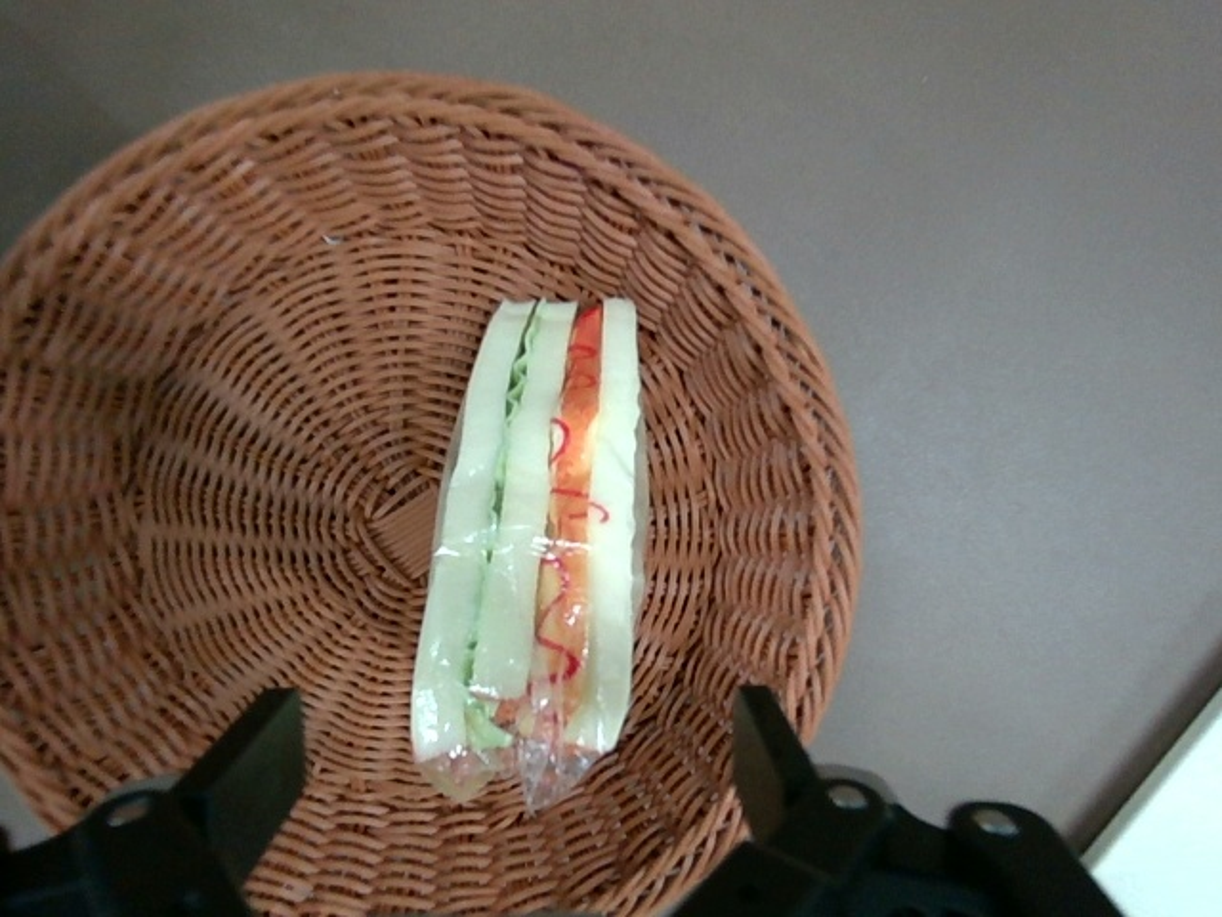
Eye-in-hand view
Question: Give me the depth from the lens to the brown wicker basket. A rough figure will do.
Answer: Around 27 centimeters.

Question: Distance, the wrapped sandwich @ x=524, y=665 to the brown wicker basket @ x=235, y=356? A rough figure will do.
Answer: I'd say 17 centimeters.

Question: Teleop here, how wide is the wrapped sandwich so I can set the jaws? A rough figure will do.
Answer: The wrapped sandwich: about 6 centimeters.

